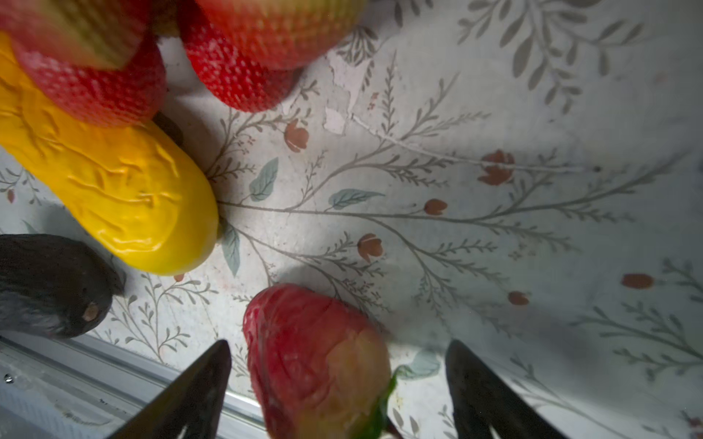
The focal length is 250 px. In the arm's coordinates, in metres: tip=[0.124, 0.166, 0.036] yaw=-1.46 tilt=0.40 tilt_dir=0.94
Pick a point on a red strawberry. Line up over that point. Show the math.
Red strawberry: pixel (250, 87)
Going straight down, the gripper lands at: (337, 354)
Error right in the picture ≈ -0.031 m
Error up in the picture ≈ 0.091 m
Picture right, in the arm's axes = (cos(yaw), sin(yaw)) = (cos(-1.46), sin(-1.46)) = (0.111, -0.994)
Picture up, in the arm's axes = (-sin(yaw), cos(yaw)) = (0.994, 0.111)
Move = error right · picture right + error up · picture up = -0.031 · (0.111, -0.994) + 0.091 · (0.994, 0.111) = (0.087, 0.041) m
Target = tip + move = (0.124, 0.166) + (0.087, 0.041) = (0.211, 0.207) m
Distance to move = √(0.087² + 0.041²) = 0.096 m
Lined up before moving (within 0.02 m)? 0.096 ≥ 0.02, so no
